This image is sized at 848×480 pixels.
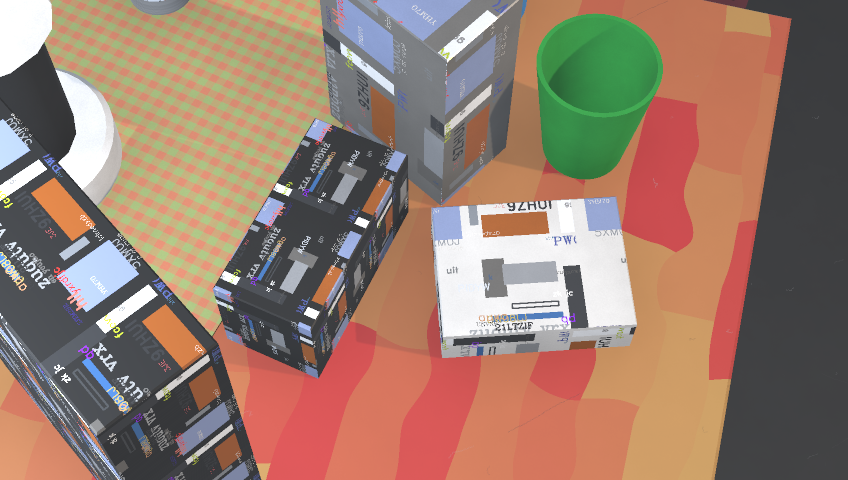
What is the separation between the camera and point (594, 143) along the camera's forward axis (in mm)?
814

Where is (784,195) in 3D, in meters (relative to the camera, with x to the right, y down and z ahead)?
(0.449, -0.055, 1.661)

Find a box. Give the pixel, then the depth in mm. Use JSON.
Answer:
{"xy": [531, 277], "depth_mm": 795}

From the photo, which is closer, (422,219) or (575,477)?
(575,477)

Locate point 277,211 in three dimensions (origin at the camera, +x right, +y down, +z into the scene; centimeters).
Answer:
(-8.5, -1.6, 77.2)

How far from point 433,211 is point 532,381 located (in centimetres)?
11.9

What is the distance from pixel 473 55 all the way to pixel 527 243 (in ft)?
0.43

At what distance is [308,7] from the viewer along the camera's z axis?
3.044 ft

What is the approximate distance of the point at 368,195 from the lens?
77.7 cm

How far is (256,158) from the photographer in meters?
0.87

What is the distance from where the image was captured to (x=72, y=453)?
30.53 inches

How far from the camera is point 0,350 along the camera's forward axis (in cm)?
70.2

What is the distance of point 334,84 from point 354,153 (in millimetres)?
74

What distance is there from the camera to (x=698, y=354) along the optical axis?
808 millimetres

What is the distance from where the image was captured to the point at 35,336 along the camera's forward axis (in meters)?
0.48

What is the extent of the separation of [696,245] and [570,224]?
0.09m

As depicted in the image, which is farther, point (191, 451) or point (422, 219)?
point (422, 219)

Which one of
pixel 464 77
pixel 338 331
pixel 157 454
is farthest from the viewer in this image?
pixel 338 331
